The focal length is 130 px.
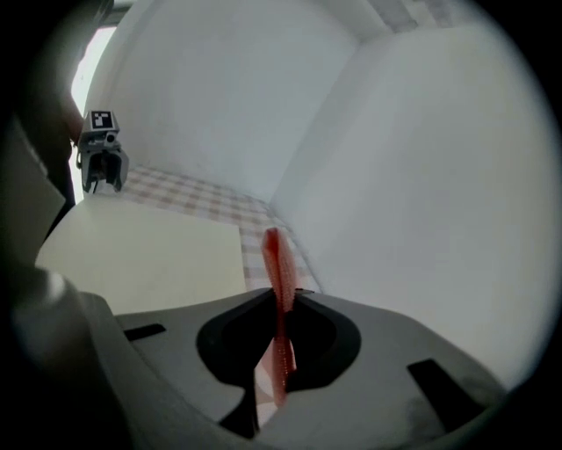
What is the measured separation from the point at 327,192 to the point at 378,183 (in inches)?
6.32

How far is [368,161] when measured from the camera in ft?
1.004

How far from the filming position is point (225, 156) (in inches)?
21.60

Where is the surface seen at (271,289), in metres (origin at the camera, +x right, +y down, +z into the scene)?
(-0.008, 0.054, 0.097)

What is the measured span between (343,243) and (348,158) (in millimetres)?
259

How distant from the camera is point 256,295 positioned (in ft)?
0.279

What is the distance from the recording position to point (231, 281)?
18.6 cm

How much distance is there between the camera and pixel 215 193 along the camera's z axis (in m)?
0.495

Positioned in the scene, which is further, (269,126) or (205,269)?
(269,126)

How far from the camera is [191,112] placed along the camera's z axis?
392 mm

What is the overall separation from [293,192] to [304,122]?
36.9cm

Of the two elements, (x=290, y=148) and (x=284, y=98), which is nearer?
(x=284, y=98)

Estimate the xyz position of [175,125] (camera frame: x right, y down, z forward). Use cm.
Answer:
(-44.8, -40.5, 39.3)

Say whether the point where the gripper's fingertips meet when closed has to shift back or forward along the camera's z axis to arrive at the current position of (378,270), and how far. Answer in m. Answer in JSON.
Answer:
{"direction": "forward", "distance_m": 0.134}

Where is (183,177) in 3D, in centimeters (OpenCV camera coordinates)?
(-41.7, -18.3, 47.1)

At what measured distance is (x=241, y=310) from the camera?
0.062 metres

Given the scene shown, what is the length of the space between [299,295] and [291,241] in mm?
356

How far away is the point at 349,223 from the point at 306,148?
1.390 feet

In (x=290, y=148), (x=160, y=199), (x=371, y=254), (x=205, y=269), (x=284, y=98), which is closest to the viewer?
(x=205, y=269)

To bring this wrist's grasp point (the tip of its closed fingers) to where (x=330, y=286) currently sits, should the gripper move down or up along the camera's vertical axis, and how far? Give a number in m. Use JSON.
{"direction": "down", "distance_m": 0.128}

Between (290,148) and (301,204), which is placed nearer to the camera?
(301,204)

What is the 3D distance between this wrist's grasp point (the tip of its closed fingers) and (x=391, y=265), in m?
0.264

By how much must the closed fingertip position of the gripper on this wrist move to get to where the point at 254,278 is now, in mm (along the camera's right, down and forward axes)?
(-53, 71, 166)

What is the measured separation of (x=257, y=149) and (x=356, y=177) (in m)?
0.465

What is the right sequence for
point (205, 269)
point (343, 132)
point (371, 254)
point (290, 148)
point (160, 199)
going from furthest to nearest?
point (290, 148), point (343, 132), point (160, 199), point (371, 254), point (205, 269)

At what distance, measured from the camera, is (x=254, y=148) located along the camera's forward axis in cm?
57.2

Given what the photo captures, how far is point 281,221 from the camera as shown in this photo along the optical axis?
530mm
